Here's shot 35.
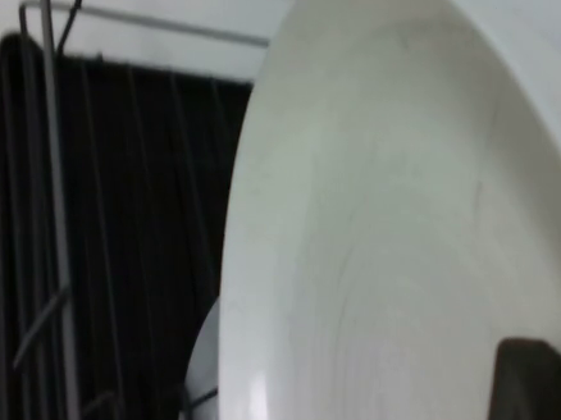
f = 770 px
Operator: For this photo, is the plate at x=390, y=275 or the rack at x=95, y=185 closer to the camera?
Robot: plate
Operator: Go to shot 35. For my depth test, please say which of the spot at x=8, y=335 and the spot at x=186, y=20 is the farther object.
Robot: spot at x=186, y=20
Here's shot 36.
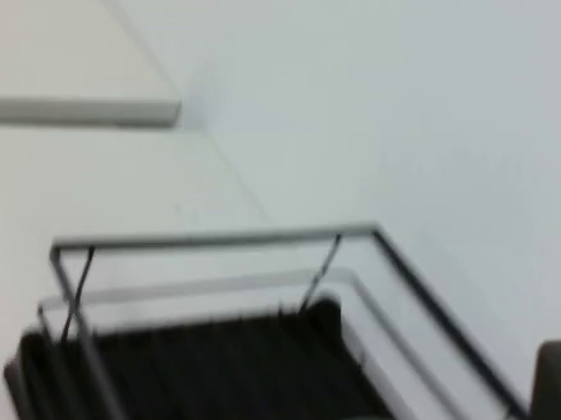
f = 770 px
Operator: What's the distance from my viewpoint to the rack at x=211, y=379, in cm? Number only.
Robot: 60.6
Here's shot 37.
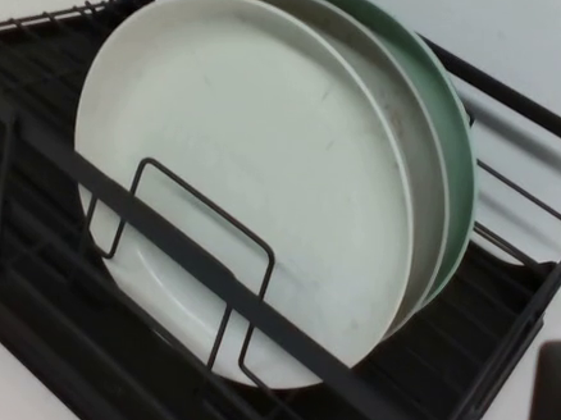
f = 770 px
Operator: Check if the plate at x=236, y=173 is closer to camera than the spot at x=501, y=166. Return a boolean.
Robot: True
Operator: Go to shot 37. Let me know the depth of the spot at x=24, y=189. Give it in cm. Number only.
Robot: 44.3
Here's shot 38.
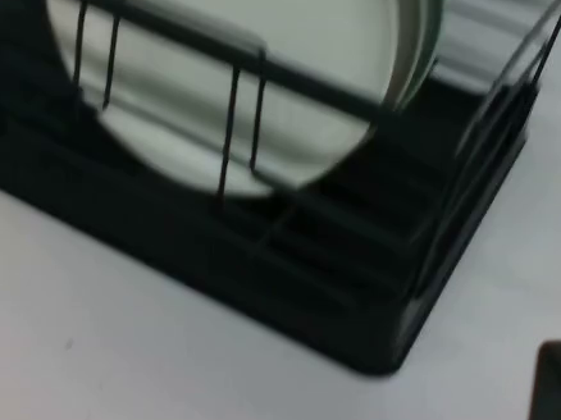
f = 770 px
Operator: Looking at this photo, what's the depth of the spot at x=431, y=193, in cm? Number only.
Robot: 44.1
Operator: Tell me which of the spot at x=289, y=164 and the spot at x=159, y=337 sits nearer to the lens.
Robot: spot at x=159, y=337
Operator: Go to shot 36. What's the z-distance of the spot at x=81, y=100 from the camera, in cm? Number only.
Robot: 81.9
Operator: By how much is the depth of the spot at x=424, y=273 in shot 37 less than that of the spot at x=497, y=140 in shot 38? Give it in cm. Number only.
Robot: 11.9
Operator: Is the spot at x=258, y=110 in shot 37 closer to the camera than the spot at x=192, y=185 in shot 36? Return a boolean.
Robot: True
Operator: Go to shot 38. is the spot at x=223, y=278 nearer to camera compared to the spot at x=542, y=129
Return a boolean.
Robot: True
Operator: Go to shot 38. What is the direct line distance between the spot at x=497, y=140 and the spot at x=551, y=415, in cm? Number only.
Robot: 36.8
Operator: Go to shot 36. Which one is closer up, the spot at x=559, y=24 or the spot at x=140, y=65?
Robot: spot at x=559, y=24
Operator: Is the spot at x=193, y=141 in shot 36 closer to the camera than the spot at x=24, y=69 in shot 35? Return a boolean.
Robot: False
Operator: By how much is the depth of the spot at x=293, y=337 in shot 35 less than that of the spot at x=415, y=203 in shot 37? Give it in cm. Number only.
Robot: 7.2
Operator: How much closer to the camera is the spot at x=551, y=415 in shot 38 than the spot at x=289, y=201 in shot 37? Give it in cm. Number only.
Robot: 23.9
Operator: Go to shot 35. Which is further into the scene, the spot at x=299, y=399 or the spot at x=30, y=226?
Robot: spot at x=30, y=226
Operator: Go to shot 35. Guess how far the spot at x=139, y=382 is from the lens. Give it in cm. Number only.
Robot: 40.2
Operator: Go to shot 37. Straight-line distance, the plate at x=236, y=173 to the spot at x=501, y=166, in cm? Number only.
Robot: 26.6
